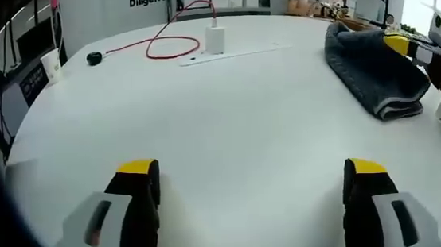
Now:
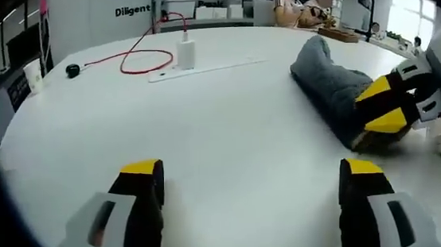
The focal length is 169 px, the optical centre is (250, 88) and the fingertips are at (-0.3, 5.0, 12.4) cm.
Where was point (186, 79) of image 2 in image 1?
[219, 63]
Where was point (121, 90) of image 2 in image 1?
[148, 75]
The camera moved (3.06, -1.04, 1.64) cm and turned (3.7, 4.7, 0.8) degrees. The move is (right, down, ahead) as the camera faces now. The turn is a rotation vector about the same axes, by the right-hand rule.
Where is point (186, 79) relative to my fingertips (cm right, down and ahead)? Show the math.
Same point in image 1: (219, 63)
Lens distortion: too large to triangulate
Estimated depth ~ 29.3 cm
Right of the camera ~ -11.7 cm
Down from the camera ~ -1.6 cm
Offset = (right, down, depth) - fingertips = (-11.7, -1.6, 29.3) - (-0.3, 5.0, 12.4) = (-11.4, -6.6, 16.9) cm
Is that point where the fingertips would close? no
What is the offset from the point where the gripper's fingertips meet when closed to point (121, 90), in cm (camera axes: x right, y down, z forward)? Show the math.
Same point in image 1: (148, 75)
Lens distortion: too large to triangulate
Estimated depth ~ 23.6 cm
Right of the camera ~ -23.0 cm
Down from the camera ~ 0.3 cm
Offset = (right, down, depth) - fingertips = (-23.0, 0.3, 23.6) - (-0.3, 5.0, 12.4) = (-22.7, -4.7, 11.2) cm
Is that point where the fingertips would close? no
